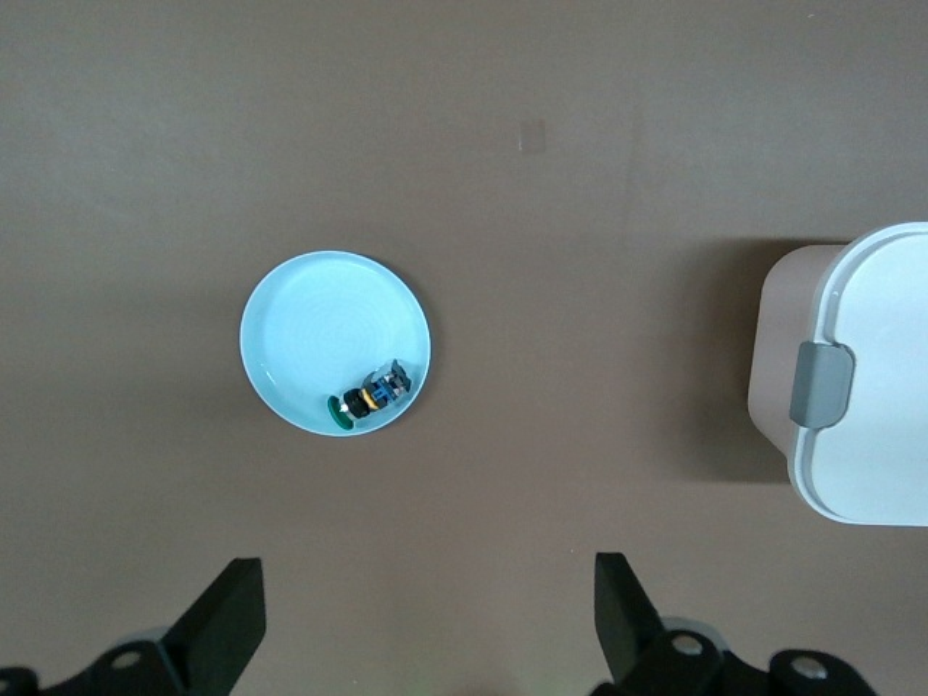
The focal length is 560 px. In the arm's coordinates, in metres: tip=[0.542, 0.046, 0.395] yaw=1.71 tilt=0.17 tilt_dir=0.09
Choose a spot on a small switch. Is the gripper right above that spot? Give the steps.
Small switch: pixel (369, 396)
Going straight down, the gripper lands at: (460, 315)
Offset right in the picture ≈ -0.087 m
Offset up in the picture ≈ -0.069 m
Picture right, in the arm's axes = (cos(yaw), sin(yaw)) = (cos(1.71), sin(1.71)) = (-0.139, 0.990)
Picture up, in the arm's axes = (-sin(yaw), cos(yaw)) = (-0.990, -0.139)
Move = offset right × picture right + offset up × picture up = -0.087 × (-0.139, 0.990) + (-0.069) × (-0.990, -0.139) = (0.080, -0.077) m
Goal = tip + move = (0.542, 0.046) + (0.080, -0.077) = (0.622, -0.031) m
Length of the move = √(0.080² + (-0.077)²) = 0.111 m
Lined up (within 0.02 m)? 0.111 ≥ 0.02, so no
